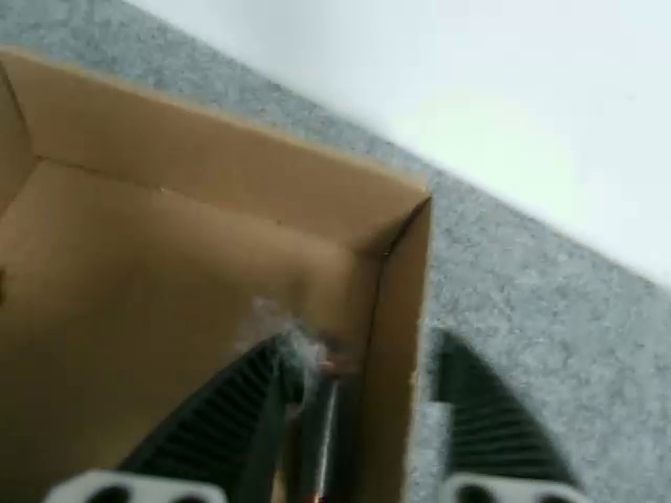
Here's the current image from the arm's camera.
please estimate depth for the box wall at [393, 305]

7.2 inches or so.

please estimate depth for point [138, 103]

6.4 inches or so.

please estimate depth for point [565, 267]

9.7 inches or so.

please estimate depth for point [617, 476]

7.8 inches or so.

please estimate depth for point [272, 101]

9.8 inches or so.

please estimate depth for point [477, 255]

9.3 inches or so.

